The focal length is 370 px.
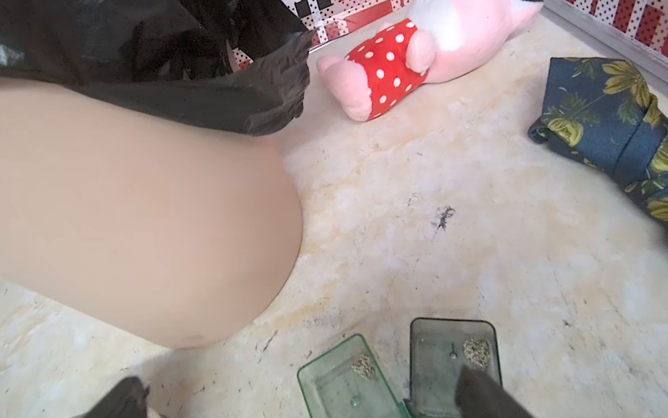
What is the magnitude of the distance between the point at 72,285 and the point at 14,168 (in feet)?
0.293

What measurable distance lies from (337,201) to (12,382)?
35.7 cm

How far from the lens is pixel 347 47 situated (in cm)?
52.2

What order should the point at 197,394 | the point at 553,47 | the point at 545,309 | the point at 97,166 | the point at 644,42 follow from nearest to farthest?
the point at 97,166 → the point at 545,309 → the point at 197,394 → the point at 553,47 → the point at 644,42

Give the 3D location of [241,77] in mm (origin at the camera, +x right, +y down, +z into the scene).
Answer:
(-43, -56, 165)

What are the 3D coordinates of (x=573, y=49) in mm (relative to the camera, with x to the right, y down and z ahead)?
(233, -148, 388)

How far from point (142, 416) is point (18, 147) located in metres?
0.109

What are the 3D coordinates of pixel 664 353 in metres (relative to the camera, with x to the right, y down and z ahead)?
(0.189, 0.077, 0.239)

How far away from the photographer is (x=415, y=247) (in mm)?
314

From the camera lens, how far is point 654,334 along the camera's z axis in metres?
0.245

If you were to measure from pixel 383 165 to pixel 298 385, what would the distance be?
0.198 metres

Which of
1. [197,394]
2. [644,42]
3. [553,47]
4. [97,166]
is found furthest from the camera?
[644,42]

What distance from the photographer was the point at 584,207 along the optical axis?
0.977 feet

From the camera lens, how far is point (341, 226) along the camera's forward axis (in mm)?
343

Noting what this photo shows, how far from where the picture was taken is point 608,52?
17.24 inches

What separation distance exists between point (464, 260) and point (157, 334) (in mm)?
241

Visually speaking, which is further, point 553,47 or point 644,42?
point 644,42

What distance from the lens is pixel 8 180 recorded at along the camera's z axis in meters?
0.139

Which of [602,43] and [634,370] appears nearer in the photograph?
[634,370]

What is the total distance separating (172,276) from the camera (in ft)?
0.743

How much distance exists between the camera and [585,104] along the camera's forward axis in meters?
0.297

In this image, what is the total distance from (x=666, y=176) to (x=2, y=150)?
0.364 meters

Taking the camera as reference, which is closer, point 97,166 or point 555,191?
point 97,166
